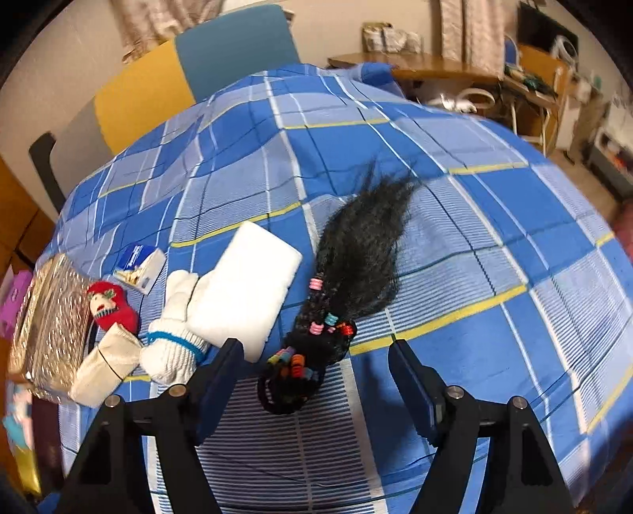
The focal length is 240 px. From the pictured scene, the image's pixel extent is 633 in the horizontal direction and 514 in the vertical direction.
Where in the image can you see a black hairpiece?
[347,277]

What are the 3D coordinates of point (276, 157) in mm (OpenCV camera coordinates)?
(-53, -165, 308)

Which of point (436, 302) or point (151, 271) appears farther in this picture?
point (151, 271)

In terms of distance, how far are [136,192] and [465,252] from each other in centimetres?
62.0

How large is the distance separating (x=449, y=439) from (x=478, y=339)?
126mm

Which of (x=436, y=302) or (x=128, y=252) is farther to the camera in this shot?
(x=128, y=252)

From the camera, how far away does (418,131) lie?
295 mm

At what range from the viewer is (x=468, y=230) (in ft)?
0.635

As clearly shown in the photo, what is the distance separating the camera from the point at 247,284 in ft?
0.579

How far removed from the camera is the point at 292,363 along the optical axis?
0.134 metres

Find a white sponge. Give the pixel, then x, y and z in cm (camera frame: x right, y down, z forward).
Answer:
[245,285], at (-5.1, 0.6, 17.6)

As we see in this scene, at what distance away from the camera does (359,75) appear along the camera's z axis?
1.794 ft

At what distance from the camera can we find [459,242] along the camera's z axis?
189 millimetres

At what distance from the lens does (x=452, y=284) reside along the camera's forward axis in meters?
0.170

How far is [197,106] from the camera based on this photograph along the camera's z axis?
544mm

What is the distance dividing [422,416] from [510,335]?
132mm

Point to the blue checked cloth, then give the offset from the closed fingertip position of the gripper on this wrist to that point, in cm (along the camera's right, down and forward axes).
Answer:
(494,222), offset (18.1, -9.2, 6.3)

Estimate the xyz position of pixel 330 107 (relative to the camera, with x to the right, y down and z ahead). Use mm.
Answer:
(26, -284, 336)

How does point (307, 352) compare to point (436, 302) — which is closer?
point (307, 352)

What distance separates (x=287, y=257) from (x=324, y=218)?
0.206 ft
